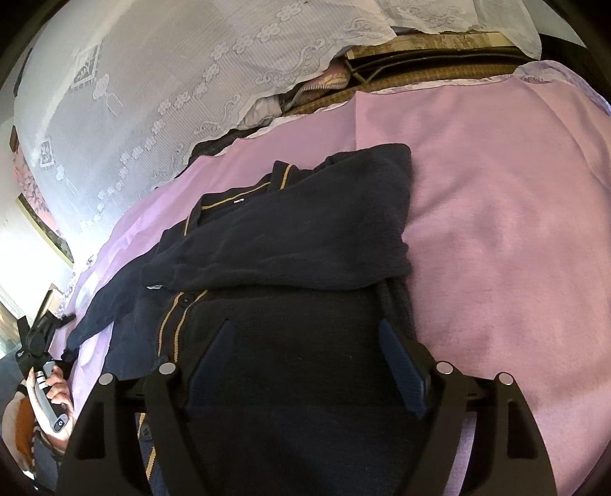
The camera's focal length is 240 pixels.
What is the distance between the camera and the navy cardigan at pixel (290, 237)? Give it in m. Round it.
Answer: 0.17m.
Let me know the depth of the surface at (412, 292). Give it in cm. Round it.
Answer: 11cm.
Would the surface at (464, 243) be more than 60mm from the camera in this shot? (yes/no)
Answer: Yes.
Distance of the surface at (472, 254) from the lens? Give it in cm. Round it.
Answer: 11cm.
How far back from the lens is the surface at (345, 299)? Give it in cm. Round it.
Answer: 12cm.
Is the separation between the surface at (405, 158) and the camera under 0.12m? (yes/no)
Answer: No.
